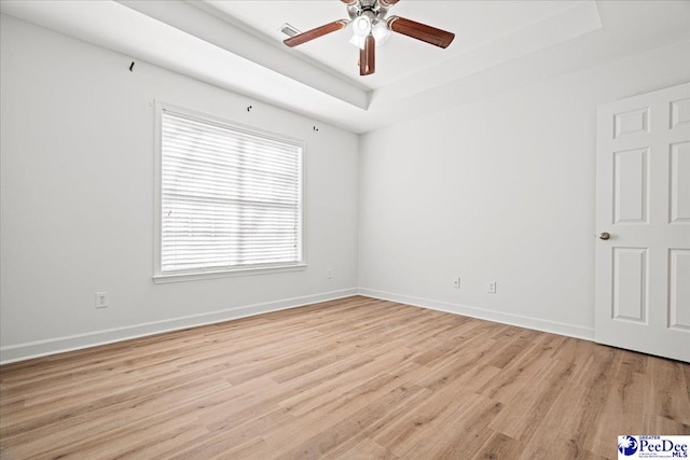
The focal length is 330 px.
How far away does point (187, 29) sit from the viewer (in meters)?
2.62

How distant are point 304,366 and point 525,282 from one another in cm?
251

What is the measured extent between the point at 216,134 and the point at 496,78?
3034 millimetres

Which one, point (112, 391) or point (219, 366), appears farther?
point (219, 366)

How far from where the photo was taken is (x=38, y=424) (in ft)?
5.47

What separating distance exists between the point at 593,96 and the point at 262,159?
139 inches

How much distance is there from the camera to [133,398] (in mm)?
1946

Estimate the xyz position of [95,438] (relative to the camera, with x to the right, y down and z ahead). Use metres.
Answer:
(-1.20, 1.00, 1.56)

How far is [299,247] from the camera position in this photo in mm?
4438

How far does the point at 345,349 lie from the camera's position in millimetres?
2756

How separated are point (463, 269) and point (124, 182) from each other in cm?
372

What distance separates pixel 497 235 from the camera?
3.70m

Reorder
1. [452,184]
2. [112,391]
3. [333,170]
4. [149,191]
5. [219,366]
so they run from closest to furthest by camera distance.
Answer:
[112,391], [219,366], [149,191], [452,184], [333,170]

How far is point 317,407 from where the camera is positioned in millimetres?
1847

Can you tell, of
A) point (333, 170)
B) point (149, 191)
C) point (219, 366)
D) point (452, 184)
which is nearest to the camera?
point (219, 366)

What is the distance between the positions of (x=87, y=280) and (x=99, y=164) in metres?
1.00

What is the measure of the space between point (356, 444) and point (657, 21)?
11.6 feet

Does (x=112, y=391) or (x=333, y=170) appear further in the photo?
(x=333, y=170)

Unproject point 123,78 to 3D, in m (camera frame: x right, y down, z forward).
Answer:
(-2.00, -1.37, 2.93)

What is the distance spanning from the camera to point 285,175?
14.0 feet

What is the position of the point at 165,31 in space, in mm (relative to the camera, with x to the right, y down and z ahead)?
(-1436, -1586, 2600)

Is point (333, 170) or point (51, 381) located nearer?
point (51, 381)

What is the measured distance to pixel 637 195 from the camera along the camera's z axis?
9.02 ft
